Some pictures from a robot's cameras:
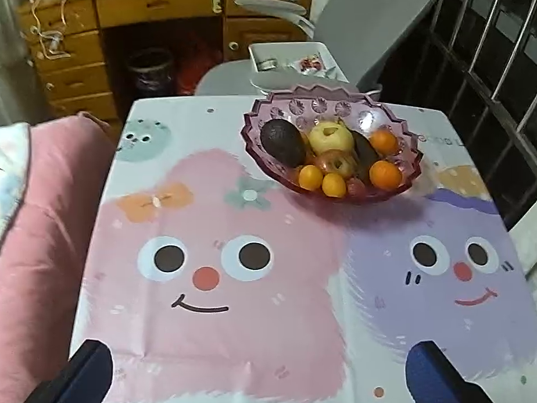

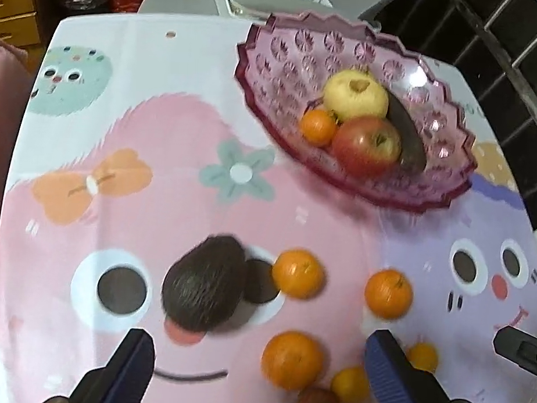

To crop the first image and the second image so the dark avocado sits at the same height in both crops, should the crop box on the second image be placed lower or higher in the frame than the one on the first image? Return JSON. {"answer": "lower"}
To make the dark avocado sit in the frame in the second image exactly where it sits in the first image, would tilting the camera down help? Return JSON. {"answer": "yes"}
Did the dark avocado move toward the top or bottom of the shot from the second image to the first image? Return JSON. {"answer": "top"}
